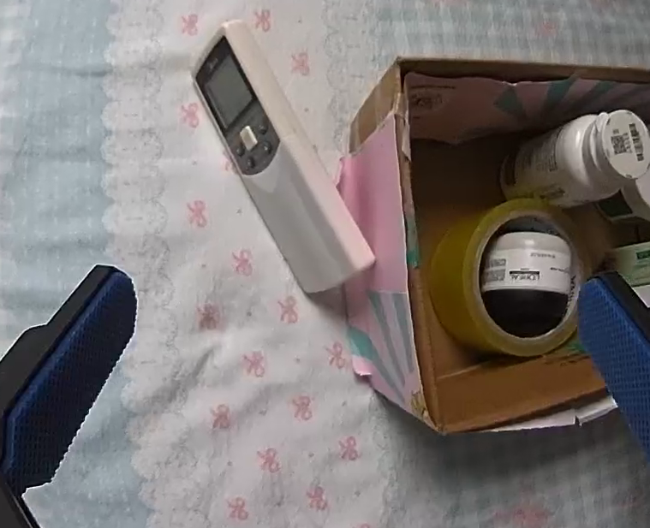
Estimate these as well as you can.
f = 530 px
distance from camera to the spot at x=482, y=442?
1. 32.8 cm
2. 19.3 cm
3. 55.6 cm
1. 32.8 cm

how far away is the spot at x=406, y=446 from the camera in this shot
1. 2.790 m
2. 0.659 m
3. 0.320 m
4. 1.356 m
3. 0.320 m

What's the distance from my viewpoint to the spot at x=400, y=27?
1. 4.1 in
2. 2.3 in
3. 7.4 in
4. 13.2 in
4. 13.2 in

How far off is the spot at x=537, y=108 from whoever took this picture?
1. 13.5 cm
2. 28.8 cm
2. 28.8 cm

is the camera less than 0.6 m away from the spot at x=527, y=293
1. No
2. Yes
2. Yes

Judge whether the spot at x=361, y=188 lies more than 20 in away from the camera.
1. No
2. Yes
1. No

